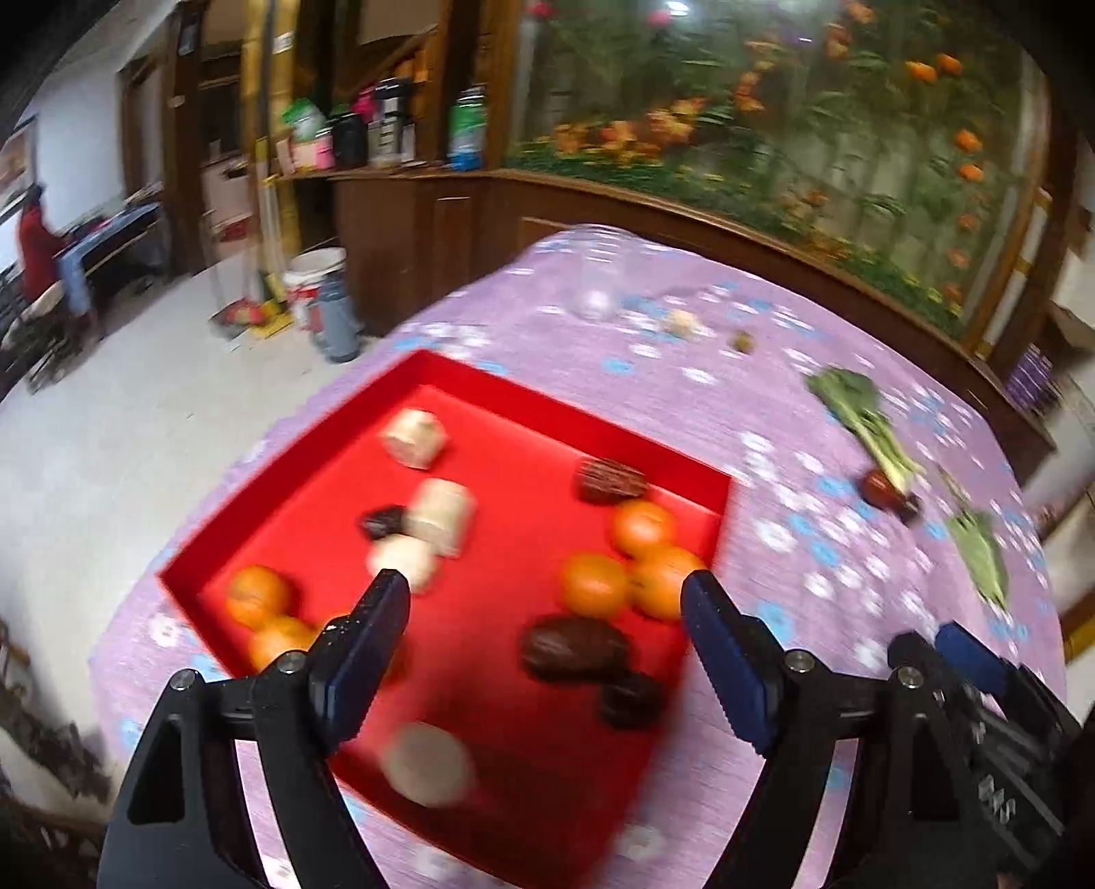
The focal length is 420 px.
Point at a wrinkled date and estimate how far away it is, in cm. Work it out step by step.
Location: (606, 483)
Endpoints: (576, 482), (646, 482)
Size in the image = 646 − 576 = 70 px
True size ≈ 4.0 cm
Distance = focal length × true size / size in the image = 420 × 4.0 / 70 = 24.0 cm
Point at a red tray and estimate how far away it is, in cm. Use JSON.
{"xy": [560, 779], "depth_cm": 14.2}
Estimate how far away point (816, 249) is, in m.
0.990
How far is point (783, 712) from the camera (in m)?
0.060
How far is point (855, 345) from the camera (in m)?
0.507
